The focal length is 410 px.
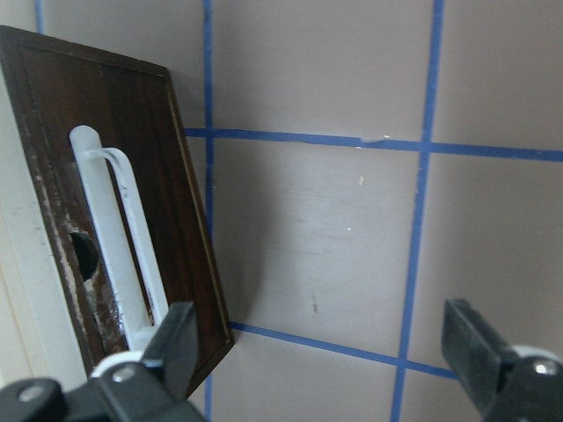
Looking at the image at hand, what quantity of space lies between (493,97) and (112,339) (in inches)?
15.41

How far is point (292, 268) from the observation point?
0.470m

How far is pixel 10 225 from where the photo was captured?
273 millimetres

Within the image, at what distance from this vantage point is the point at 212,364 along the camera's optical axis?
1.505 ft

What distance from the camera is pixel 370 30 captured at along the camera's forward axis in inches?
15.61

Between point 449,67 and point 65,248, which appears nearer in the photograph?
point 65,248

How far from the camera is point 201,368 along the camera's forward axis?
0.439 metres

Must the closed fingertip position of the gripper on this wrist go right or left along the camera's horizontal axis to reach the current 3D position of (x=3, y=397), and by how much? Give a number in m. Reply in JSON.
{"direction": "left", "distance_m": 0.075}

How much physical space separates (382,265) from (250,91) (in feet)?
0.768

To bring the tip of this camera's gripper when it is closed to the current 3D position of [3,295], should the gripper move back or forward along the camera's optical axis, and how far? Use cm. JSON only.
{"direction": "forward", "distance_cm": 10.1}

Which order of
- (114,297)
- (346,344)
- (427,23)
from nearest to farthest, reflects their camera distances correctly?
(114,297) → (427,23) → (346,344)

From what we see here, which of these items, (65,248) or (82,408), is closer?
(82,408)

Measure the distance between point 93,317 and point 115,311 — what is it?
0.87 inches

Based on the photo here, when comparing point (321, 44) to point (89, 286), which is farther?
point (321, 44)

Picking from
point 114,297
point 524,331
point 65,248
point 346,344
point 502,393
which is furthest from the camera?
point 346,344

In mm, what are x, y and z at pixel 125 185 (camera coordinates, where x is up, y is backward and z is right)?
(18, -323, -128)

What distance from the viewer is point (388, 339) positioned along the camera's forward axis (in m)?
0.451

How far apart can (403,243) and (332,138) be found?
131 millimetres

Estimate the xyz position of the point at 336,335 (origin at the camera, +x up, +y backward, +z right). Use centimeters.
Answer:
(-14.4, -47.0, 5.5)

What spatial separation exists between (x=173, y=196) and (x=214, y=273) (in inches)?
4.25

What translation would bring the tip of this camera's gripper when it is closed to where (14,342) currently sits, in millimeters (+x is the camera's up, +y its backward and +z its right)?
(-47, -105, -188)

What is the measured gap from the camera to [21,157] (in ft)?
0.942

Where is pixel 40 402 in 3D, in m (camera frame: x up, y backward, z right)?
(-0.042, -0.089, -0.054)

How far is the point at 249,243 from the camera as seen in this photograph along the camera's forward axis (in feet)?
1.577

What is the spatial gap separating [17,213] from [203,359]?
0.248 meters

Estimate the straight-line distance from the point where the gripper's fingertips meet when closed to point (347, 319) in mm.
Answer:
319

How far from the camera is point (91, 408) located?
0.094 meters
